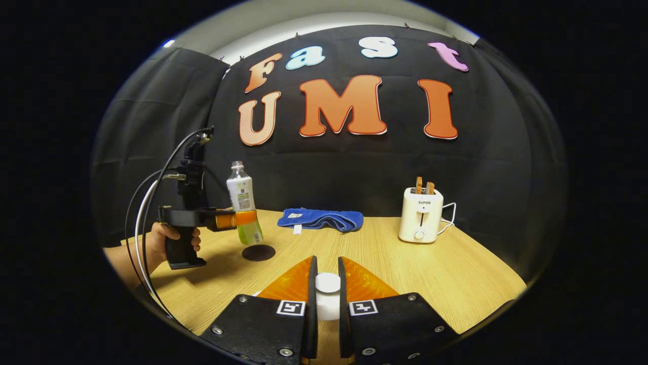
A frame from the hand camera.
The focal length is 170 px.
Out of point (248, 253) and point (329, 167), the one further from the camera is point (329, 167).
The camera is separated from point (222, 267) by 300 millimeters.
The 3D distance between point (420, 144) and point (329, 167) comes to 403 millimeters.
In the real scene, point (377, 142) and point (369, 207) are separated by 318 millimeters, point to point.
